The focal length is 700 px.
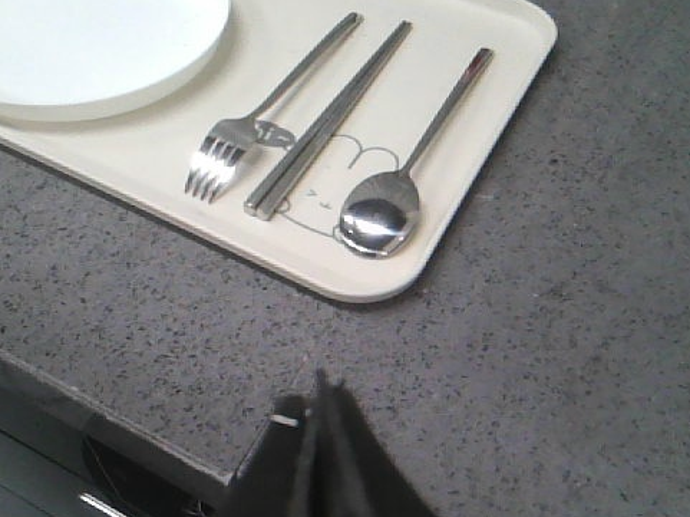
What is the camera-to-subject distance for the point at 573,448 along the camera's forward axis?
0.938 feet

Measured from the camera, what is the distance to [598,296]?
13.11 inches

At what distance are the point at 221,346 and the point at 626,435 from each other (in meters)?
0.168

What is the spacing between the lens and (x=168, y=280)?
0.321 meters

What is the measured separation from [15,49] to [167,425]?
26.4cm

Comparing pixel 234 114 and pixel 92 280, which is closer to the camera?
pixel 92 280

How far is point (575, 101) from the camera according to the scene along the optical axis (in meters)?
0.422

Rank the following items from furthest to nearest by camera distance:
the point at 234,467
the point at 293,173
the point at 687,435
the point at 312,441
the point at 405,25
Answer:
1. the point at 405,25
2. the point at 293,173
3. the point at 687,435
4. the point at 234,467
5. the point at 312,441

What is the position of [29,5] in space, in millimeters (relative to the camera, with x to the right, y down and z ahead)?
(-200, -160, 439)

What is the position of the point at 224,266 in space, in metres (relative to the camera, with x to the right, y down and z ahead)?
(-0.057, 0.004, 0.330)

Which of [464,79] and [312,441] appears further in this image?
[464,79]

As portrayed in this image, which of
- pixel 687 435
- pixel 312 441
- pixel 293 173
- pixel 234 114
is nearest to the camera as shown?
pixel 312 441

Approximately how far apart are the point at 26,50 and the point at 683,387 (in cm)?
38.8

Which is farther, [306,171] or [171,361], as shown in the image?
[306,171]

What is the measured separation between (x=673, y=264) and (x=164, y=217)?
0.806ft

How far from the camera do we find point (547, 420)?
0.292m

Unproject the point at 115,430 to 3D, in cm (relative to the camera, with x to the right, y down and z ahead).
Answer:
(-9.3, 7.0, 28.5)

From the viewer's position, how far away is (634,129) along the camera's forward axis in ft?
1.340

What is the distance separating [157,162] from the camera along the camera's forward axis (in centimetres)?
36.5

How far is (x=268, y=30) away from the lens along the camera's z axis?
442 mm

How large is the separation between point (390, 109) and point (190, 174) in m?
0.123

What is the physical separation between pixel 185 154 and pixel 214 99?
0.151ft

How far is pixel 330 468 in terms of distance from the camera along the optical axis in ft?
0.292
